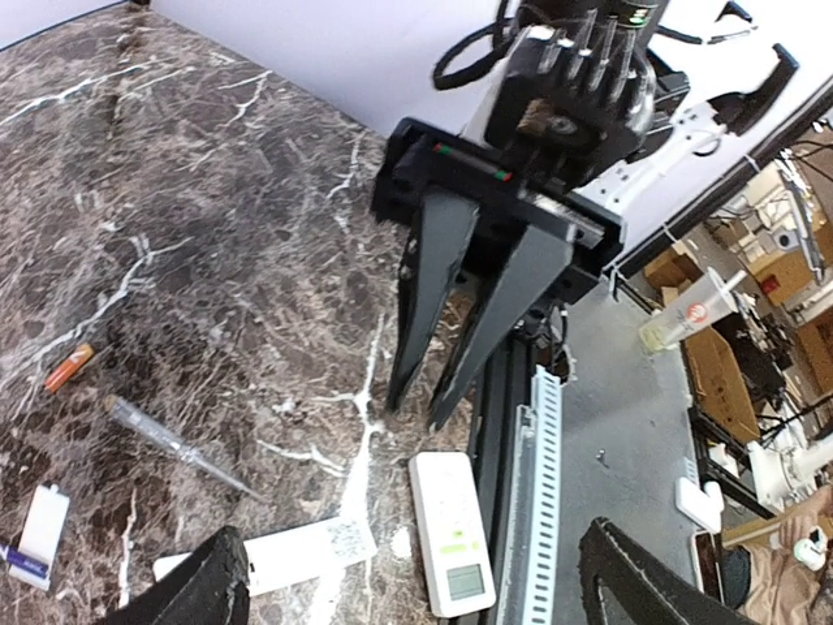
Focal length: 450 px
**Listing the orange battery @ (82, 354) and the remote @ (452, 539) by position from left to right, someone accidentally reversed the order. Which ended up first, the remote or the orange battery @ (82, 354)?**
the remote

**Could the gripper sweep through the whole right half of the photo and hit the orange battery @ (82, 354)?**
no

**Reading the picture as a north-up map, is the orange battery @ (82, 354) further north than the remote?**
yes

